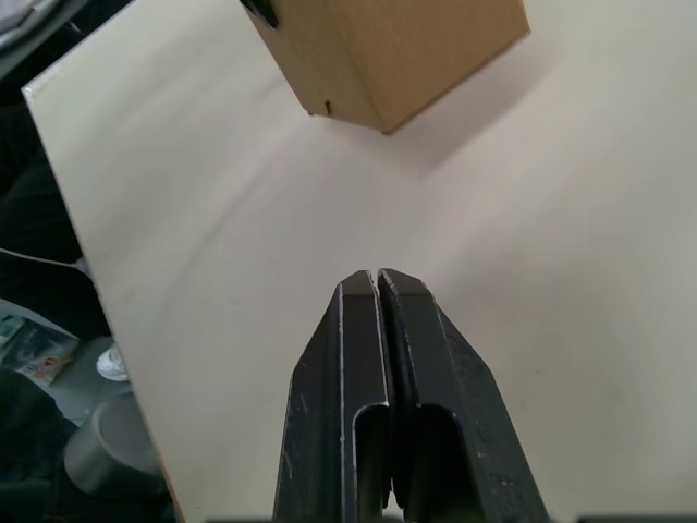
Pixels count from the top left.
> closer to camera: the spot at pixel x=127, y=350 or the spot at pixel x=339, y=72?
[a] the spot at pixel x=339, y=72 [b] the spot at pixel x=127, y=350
a
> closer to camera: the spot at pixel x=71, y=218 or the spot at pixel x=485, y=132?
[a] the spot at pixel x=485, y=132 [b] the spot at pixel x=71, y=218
a
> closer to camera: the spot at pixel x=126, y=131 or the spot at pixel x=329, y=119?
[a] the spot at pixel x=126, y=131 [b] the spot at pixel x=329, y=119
b
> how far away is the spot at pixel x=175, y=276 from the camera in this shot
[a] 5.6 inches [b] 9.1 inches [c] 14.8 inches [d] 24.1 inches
b
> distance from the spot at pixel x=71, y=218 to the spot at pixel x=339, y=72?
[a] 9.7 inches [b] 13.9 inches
a
